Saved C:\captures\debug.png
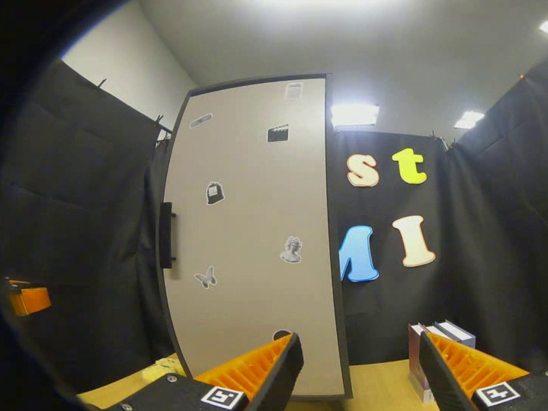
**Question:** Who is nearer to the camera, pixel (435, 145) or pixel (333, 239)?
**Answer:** pixel (333, 239)

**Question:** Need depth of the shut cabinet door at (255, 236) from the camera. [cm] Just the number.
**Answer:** 45.2

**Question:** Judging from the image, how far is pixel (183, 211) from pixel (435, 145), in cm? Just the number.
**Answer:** 127.4

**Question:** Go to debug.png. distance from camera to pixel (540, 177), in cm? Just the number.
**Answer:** 37.1

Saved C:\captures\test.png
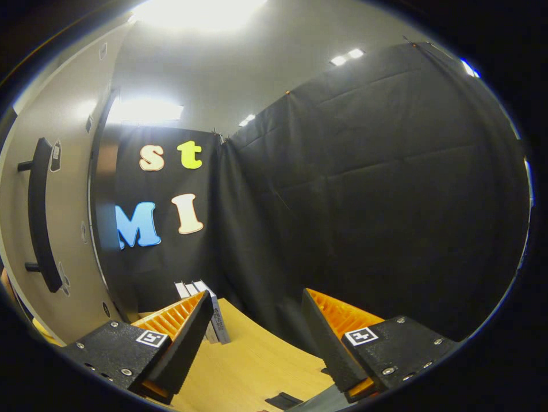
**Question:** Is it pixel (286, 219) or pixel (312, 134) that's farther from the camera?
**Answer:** pixel (286, 219)

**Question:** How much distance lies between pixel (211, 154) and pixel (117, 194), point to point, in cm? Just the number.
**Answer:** 78.6

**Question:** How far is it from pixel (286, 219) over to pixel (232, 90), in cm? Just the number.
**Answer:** 233.3

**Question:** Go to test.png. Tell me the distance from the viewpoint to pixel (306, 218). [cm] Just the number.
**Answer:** 80.0

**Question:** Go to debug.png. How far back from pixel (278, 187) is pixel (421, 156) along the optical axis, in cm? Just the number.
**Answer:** 84.7

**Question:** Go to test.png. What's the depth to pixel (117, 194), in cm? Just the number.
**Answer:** 80.0

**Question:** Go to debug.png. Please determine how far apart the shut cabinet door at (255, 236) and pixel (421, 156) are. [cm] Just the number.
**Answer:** 134.6

